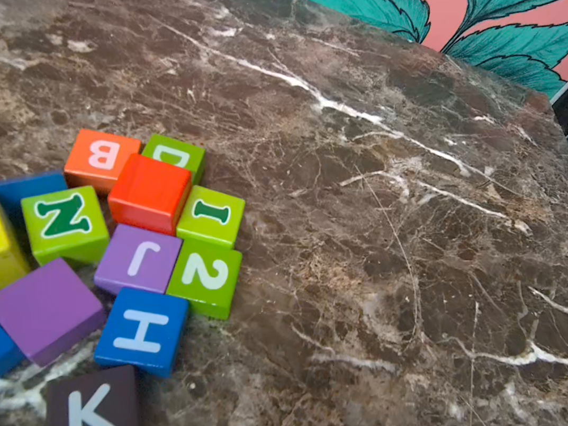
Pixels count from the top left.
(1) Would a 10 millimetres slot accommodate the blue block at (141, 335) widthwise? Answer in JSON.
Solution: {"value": false}
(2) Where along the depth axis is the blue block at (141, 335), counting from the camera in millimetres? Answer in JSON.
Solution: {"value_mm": 150}
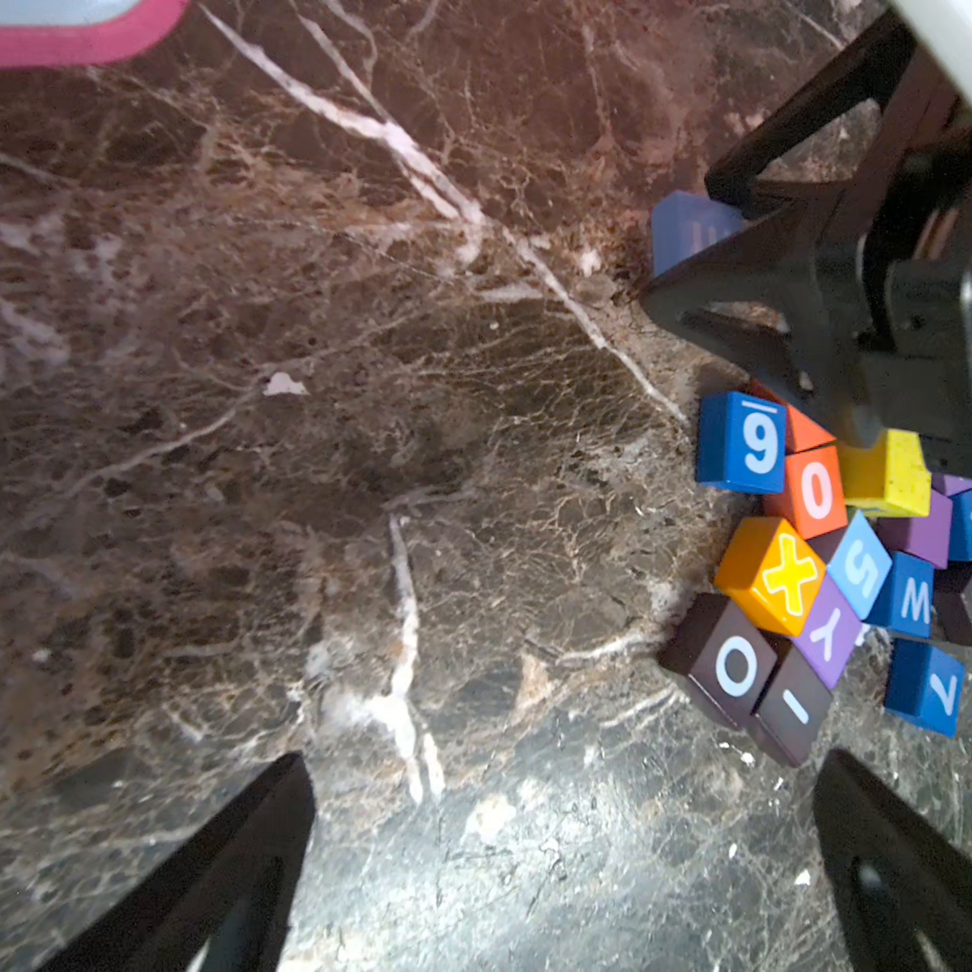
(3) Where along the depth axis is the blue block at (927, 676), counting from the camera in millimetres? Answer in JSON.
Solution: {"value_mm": 231}
